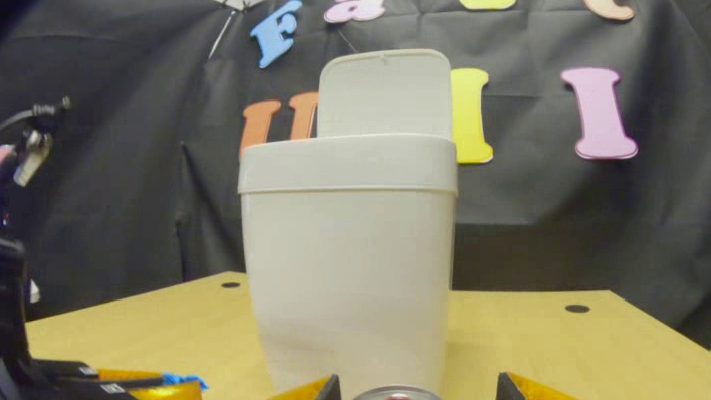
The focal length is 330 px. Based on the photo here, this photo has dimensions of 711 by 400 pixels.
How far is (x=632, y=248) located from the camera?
54.8 cm

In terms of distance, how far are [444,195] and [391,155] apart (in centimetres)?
5.4

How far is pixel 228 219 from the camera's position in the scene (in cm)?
100.8

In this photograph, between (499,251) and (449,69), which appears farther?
(499,251)

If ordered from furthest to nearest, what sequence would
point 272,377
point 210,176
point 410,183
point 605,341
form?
point 210,176, point 605,341, point 272,377, point 410,183

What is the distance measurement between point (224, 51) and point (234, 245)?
0.94 meters

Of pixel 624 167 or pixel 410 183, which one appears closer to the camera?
pixel 410 183

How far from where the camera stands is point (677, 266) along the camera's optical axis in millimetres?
468

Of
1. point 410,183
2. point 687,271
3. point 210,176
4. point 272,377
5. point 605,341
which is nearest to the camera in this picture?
point 410,183

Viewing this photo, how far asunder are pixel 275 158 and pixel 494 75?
2.419 ft

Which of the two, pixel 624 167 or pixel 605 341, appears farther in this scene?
pixel 624 167

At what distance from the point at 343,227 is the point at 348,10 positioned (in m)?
1.12

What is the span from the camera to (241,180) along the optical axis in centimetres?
27.8

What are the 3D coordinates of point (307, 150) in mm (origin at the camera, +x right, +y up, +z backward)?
(-39, 46, -255)

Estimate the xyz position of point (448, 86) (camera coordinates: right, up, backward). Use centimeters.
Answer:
(12.2, 18.4, -41.1)

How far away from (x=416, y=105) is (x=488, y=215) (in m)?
0.42

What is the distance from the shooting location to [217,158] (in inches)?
41.80

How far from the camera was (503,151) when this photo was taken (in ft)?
2.35

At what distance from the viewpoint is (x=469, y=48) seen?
2.612ft

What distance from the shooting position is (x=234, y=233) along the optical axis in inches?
39.39

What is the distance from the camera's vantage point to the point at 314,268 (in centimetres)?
25.0

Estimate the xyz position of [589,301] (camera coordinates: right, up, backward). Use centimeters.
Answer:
(50.8, -24.3, -52.8)

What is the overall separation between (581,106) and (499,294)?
580 millimetres
